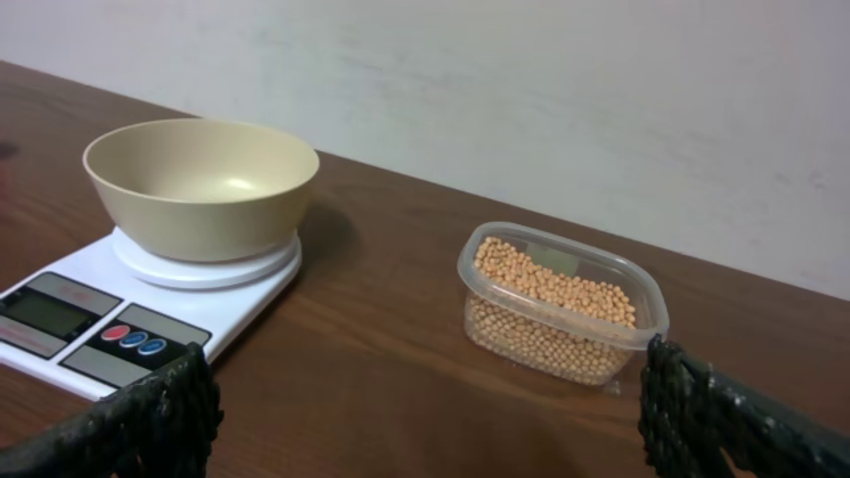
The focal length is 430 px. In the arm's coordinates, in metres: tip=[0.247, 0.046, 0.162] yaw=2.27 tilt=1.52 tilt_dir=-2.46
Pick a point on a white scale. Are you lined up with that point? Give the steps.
White scale: pixel (104, 314)
Where the gripper would land if lowered straight down: below the image
Gap right in the image ≈ -0.196 m
Gap up in the image ≈ 0.163 m
Image right, in the arm's axes = (cos(yaw), sin(yaw)) = (cos(2.27), sin(2.27)) = (-0.644, 0.765)
Image up, in the arm's axes = (-sin(yaw), cos(yaw)) = (-0.765, -0.644)
Move = gap right × image right + gap up × image up = -0.196 × (-0.644, 0.765) + 0.163 × (-0.765, -0.644) = (0.002, -0.255) m
Goal = tip + move = (0.247, 0.046) + (0.002, -0.255) = (0.249, -0.209) m
Distance to move = √(0.002² + (-0.255)²) = 0.255 m
Lined up (within 0.02 m)? 0.255 ≥ 0.02, so no
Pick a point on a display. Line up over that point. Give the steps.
Display: pixel (36, 311)
Where the gripper would land if lowered straight down: below the image
Gap right in the image ≈ -0.237 m
Gap up in the image ≈ 0.160 m
Image right, in the arm's axes = (cos(yaw), sin(yaw)) = (cos(2.27), sin(2.27)) = (-0.644, 0.765)
Image up, in the arm's axes = (-sin(yaw), cos(yaw)) = (-0.765, -0.644)
Move = gap right × image right + gap up × image up = -0.237 × (-0.644, 0.765) + 0.160 × (-0.765, -0.644) = (0.030, -0.284) m
Goal = tip + move = (0.247, 0.046) + (0.030, -0.284) = (0.277, -0.238) m
Distance to move = √(0.030² + (-0.284)²) = 0.286 m
Lined up to begin with (within 0.02 m)? 0.286 ≥ 0.02, so no
